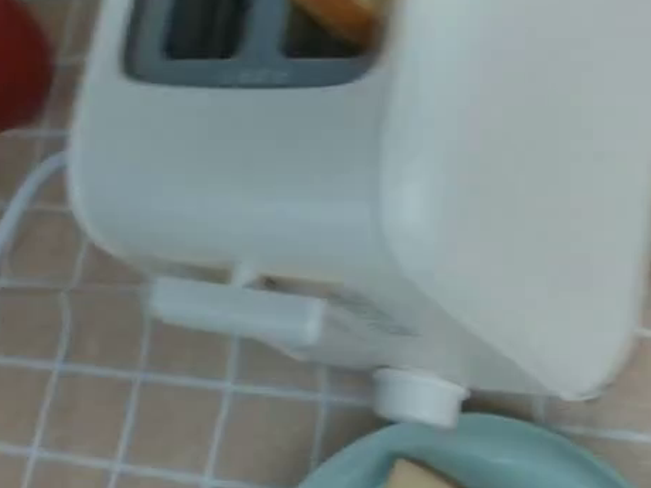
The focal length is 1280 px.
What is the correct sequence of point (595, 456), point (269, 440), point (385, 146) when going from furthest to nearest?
point (269, 440), point (595, 456), point (385, 146)

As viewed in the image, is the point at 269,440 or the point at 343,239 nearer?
the point at 343,239

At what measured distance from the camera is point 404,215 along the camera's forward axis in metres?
0.31

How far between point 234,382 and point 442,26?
254 millimetres

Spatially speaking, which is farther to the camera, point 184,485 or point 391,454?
point 184,485

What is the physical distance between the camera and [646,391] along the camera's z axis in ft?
1.42

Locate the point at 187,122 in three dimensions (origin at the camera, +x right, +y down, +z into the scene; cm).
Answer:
(-3.7, -3.3, 35.3)

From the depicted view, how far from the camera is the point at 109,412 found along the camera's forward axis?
57.2 centimetres

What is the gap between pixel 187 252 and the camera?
0.35 metres

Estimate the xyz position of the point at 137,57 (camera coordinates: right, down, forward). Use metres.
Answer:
(-0.053, -0.053, 0.374)

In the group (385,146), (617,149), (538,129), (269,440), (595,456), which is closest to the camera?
(385,146)

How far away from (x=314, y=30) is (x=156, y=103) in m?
0.05

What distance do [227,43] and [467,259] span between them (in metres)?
0.10

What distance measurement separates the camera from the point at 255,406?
0.53 meters

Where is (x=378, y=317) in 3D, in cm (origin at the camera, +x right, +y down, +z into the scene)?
(1.5, 2.1, 36.6)

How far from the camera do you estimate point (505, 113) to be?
0.34 m

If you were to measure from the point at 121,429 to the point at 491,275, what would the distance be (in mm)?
271

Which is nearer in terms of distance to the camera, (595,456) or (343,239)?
(343,239)

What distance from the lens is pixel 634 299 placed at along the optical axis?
41.1 centimetres

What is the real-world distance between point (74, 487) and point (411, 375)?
8.37 inches

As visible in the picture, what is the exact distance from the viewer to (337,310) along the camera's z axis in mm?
371

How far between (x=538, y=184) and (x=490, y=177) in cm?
2.7

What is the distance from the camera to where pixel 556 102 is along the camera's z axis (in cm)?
36.0
